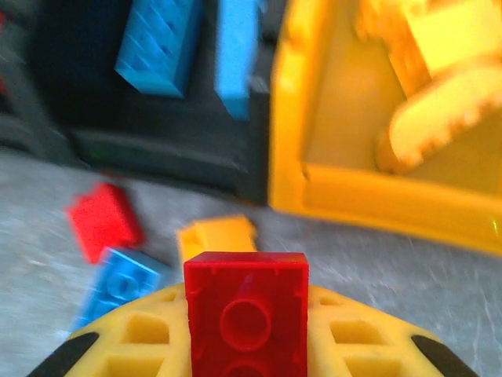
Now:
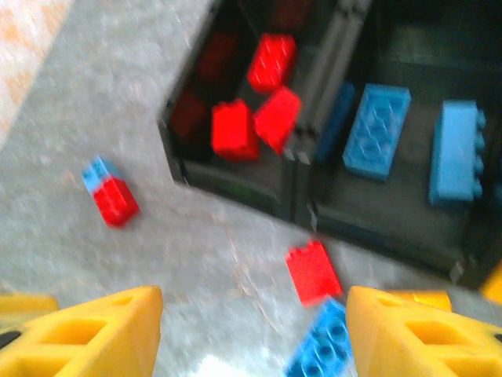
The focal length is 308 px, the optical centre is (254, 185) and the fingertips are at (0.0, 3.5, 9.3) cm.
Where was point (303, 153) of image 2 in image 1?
[3, 45]
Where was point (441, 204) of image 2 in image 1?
[234, 112]
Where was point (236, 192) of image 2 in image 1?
out of view
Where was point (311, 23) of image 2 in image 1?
out of view
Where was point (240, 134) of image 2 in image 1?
out of view
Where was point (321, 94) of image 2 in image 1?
out of view
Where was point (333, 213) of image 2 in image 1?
[91, 135]
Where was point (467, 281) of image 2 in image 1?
[254, 195]
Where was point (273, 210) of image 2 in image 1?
[27, 147]
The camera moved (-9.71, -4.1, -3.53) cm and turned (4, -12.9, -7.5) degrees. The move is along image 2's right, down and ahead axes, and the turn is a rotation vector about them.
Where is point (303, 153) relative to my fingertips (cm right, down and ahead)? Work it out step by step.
Match in image 1: (3, 45)
Lens distortion: small
Corrected for the turn = (3, 45) rotated by (-4, 12.9, 7.5) degrees = (122, 64)
Parallax in x = 122 − 303 = -181 px
Pixels from centre = 122 − 254 = -132 px
Depth = (focal length × move right − pixels from centre × move ahead) / parallax = (308 × (-9.71) − (-132) × (-3.53)) / (-181) = (-2990.68 − 465.96) / (-181) = -3456.64 / (-181) = 19.1 cm
Right of the camera = (x − centre x) × depth / focal length = (303 − 254) × 19.1 / 308 = 3.0 cm
Down from the camera = (y − centre y) × depth / focal length = (153 − 185) × 19.1 / 308 = -2.0 cm
From the fingertips = (right, down, depth) − fingertips = (3.0, -2.0, 19.1) − (0.0, 3.5, 9.3) = (3.0, -5.5, 9.8) cm
Between the fingers? no
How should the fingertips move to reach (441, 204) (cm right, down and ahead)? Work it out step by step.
Match in image 1: (234, 112)
Lens distortion: small
Corrected for the turn = (234, 112) rotated by (-4, 12.9, 7.5) degrees = (312, 136)
Parallax in x = 312 − 441 = -129 px
Pixels from centre = 312 − 254 = 58 px
Depth = (focal length × move right − pixels from centre × move ahead) / parallax = (308 × (-9.71) − 58 × (-3.53)) / (-129) = (-2990.68 − (-204.74)) / (-129) = -2785.94 / (-129) = 21.6 cm
Right of the camera ≈ 13.3 cm
Down from the camera ≈ 1.3 cm
From the fingertips = (right, down, depth) − fingertips = (13.3, 1.3, 21.6) − (0.0, 3.5, 9.3) = (13.3, -2.2, 12.3) cm
Between the fingers? no
